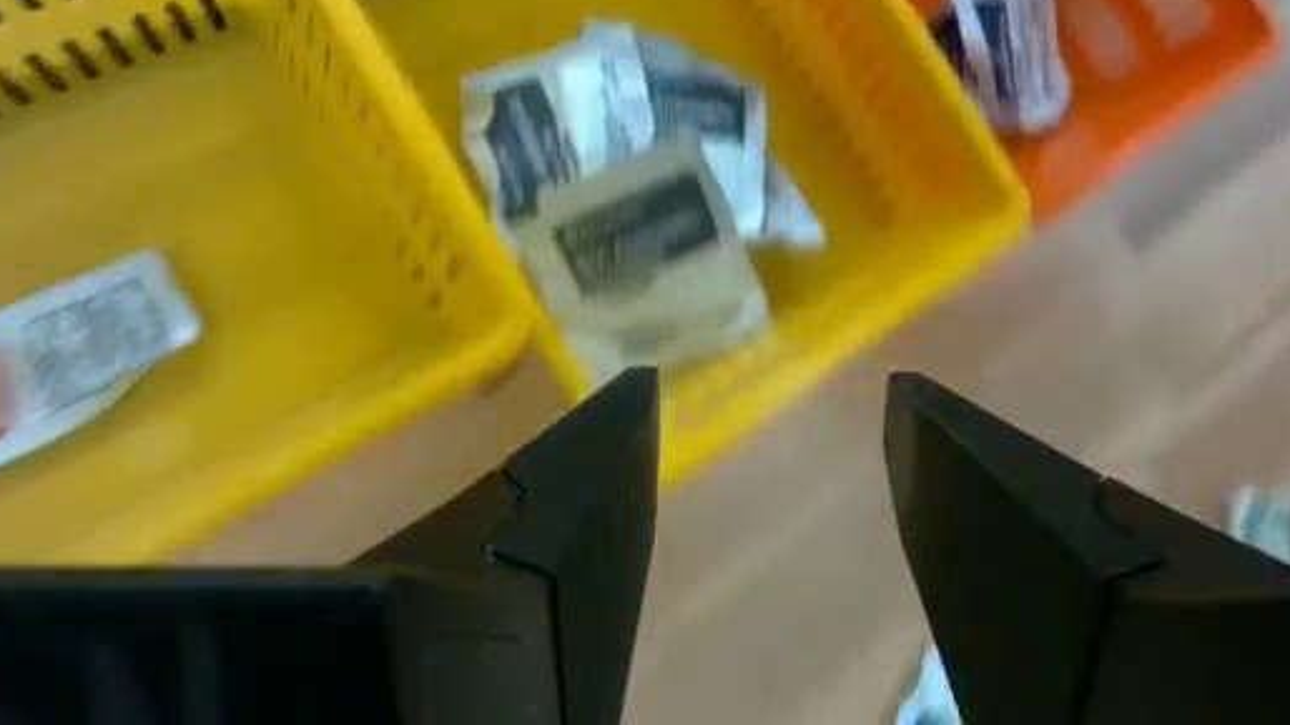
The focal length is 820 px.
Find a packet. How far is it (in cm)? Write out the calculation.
Location: (21, 372)
Opposite edges: (4, 308), (60, 434)
Span in the image = √((60 - 4)² + (434 - 308)²) = 138 px
True span ≈ 3.0 cm
Depth = focal length · true span / span in the image = 820 · 3.0 / 138 = 17.8 cm
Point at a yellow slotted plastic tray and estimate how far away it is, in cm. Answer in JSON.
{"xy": [154, 99], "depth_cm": 18.6}
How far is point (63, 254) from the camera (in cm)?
17.5
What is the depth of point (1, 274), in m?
0.17
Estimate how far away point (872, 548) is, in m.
0.22
